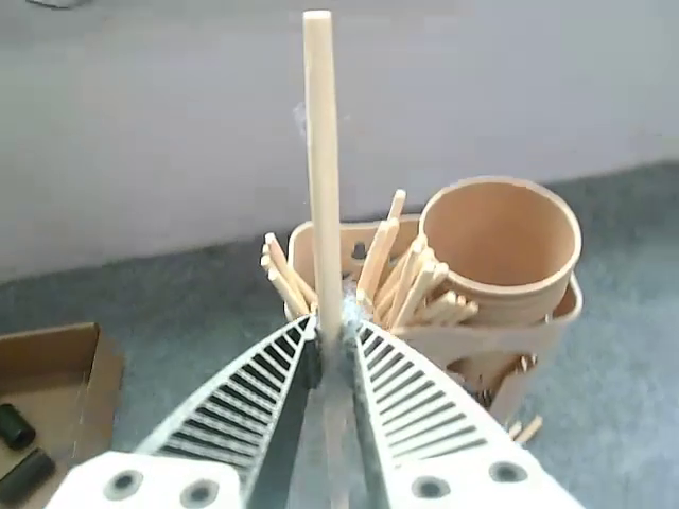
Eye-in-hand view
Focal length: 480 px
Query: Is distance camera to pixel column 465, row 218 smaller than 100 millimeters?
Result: No.
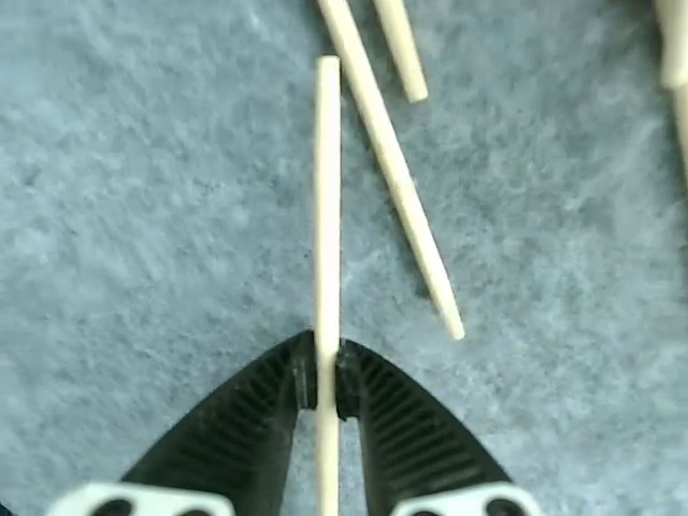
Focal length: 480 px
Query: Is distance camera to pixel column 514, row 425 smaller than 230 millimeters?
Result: Yes.
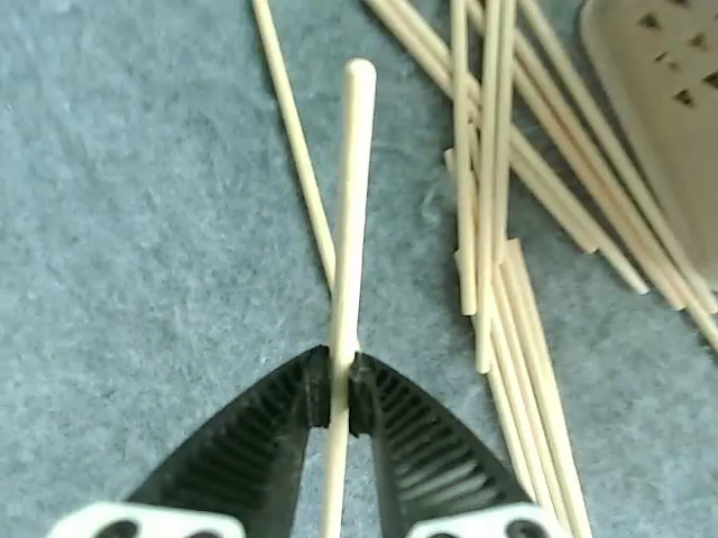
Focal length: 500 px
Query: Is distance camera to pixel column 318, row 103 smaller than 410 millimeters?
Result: Yes.
